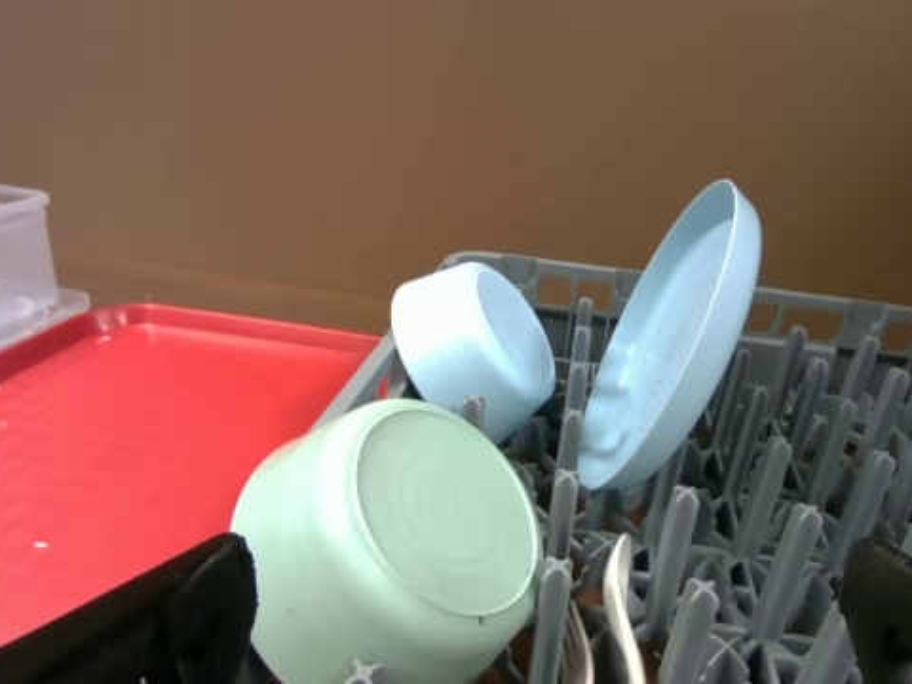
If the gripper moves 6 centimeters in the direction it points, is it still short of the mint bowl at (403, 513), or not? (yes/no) yes
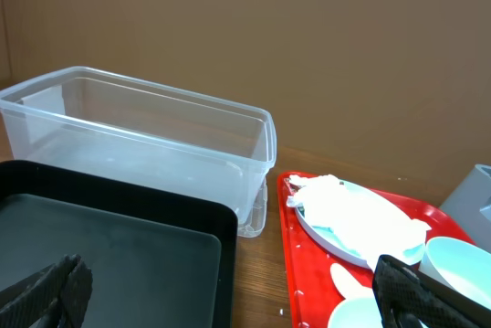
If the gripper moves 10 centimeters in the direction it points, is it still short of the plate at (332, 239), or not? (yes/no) yes
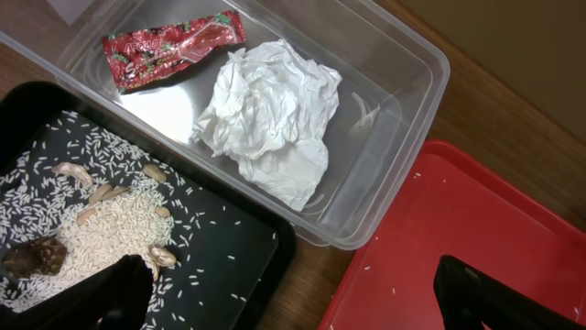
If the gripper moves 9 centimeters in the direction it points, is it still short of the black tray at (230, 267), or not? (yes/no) yes
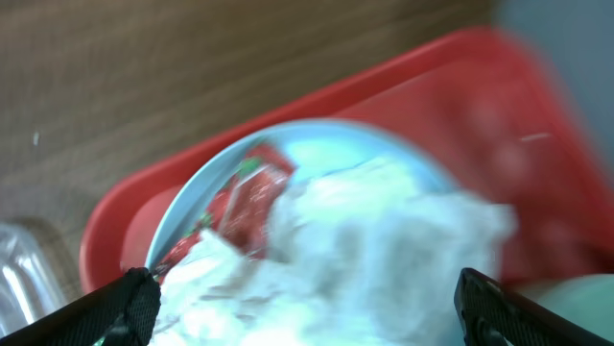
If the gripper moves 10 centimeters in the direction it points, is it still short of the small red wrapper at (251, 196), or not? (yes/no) no
